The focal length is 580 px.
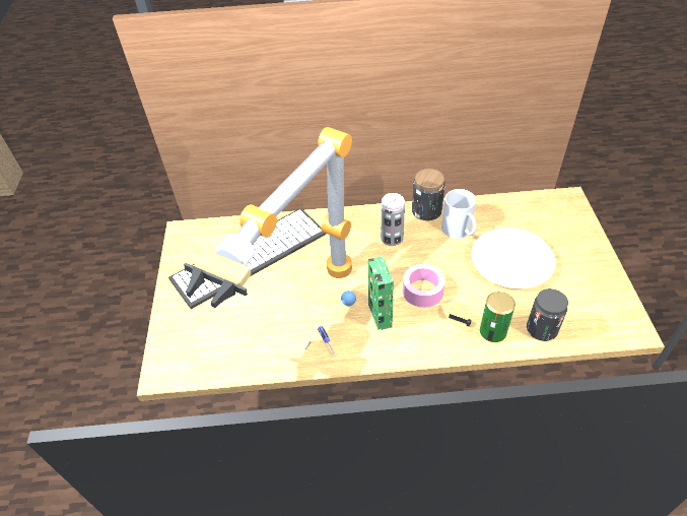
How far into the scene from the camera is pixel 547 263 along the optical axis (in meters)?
1.542

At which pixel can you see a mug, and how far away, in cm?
(459,218), 158.3 cm

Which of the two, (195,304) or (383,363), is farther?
(195,304)

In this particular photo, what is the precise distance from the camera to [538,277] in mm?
1512

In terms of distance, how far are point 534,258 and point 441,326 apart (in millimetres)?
348

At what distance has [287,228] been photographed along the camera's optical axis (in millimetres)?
1675

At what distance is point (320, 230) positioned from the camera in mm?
1663

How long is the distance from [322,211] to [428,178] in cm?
33.4

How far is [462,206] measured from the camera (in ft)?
5.427

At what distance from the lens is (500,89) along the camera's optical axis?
5.564 feet

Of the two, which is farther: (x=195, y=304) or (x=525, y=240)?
(x=525, y=240)

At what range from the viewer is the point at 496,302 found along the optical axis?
1.329 m

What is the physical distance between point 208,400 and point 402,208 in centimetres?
131.5

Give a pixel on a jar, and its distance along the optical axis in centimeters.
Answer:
(428, 194), 161.1 centimeters

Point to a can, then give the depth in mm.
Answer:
(496, 316), 1321 mm

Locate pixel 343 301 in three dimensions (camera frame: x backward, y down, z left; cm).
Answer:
(-147.3, 11.0, 0.0)

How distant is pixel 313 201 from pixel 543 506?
114.6 cm

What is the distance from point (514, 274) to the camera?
5.036 ft

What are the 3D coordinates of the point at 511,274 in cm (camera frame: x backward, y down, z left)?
(-153.6, 4.5, -44.8)

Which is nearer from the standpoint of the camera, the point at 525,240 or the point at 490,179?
the point at 525,240
